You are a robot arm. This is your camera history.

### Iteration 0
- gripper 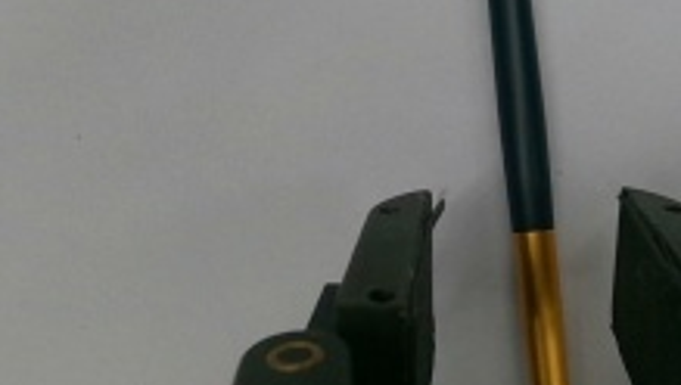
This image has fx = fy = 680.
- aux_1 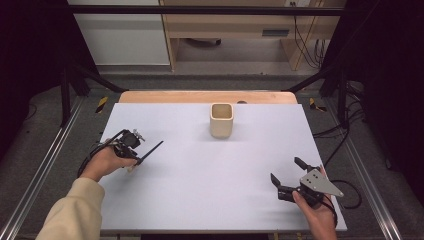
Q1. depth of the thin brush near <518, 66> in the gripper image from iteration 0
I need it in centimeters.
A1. 11.5

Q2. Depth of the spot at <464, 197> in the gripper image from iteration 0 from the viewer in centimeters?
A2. 12.2


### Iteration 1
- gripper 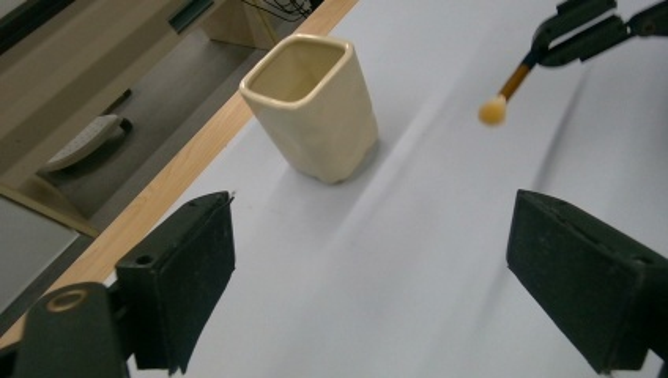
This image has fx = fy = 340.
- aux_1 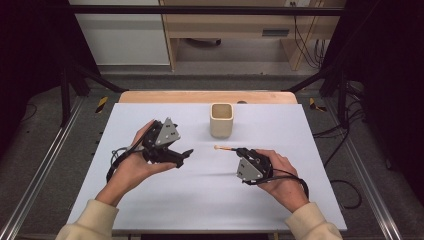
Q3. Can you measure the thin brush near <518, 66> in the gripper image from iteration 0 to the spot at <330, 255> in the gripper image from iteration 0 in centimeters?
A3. 4.9

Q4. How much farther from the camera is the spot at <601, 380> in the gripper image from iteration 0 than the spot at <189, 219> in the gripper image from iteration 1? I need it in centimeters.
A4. 3.6


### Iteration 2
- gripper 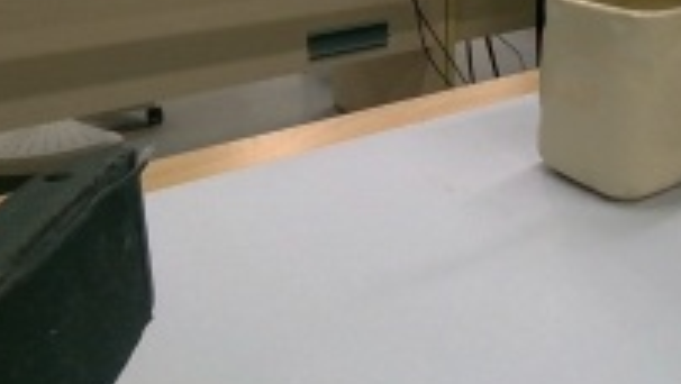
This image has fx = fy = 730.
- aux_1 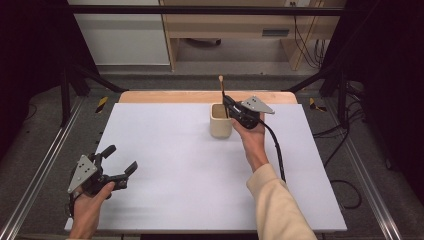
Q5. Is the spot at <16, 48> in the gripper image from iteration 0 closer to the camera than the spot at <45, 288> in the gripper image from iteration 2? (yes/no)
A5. No

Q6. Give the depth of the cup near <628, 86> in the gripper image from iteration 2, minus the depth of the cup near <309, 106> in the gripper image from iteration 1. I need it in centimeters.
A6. 10.9

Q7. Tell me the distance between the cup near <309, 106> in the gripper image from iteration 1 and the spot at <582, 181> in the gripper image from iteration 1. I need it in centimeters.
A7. 21.6

